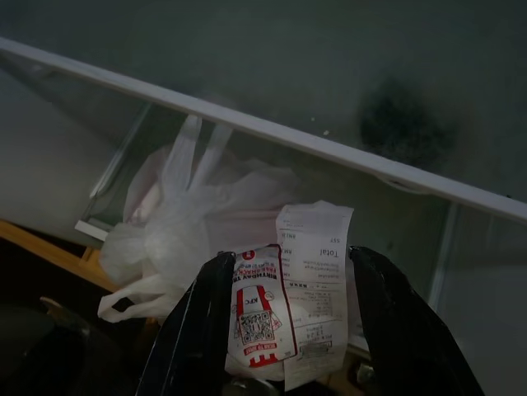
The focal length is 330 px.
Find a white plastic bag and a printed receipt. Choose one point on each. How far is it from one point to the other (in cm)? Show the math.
White plastic bag: pixel (220, 205), depth: about 28.8 cm
Printed receipt: pixel (311, 230), depth: about 26.5 cm
Difference in the image plane: about 7.8 cm
Depth difference = 28.8 - 26.5 = 2.3 cm
Straight-line distance = sqrt(difference in the image plane^2 + depth difference^2) = sqrt(7.8^2 + 2.3^2) = 8.1 cm
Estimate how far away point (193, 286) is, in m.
0.090
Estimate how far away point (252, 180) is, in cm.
28.7
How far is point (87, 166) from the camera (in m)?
0.422
